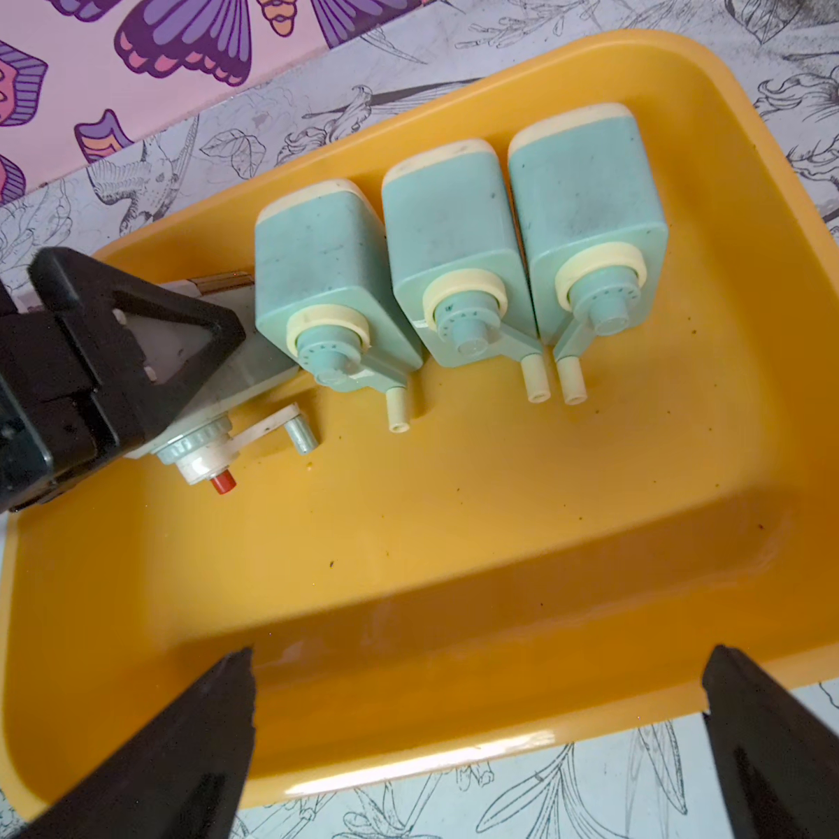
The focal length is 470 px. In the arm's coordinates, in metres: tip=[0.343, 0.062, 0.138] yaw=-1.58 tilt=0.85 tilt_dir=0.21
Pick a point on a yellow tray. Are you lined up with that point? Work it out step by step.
Yellow tray: at (545, 567)
Spot straight below the gripper: (549, 638)
Error right in the picture ≈ -0.001 m
Error up in the picture ≈ 0.028 m
Picture right, in the arm's axes = (cos(yaw), sin(yaw)) = (cos(-1.58), sin(-1.58)) = (-0.009, -1.000)
Picture up, in the arm's axes = (-sin(yaw), cos(yaw)) = (1.000, -0.009)
Move = error right × picture right + error up × picture up = -0.001 × (-0.009, -1.000) + 0.028 × (1.000, -0.009) = (0.028, 0.001) m
Goal = tip + move = (0.343, 0.062) + (0.028, 0.001) = (0.371, 0.063) m
Distance to move = √(0.028² + 0.001²) = 0.028 m
Lined up (within 0.02 m)? 0.028 ≥ 0.02, so no
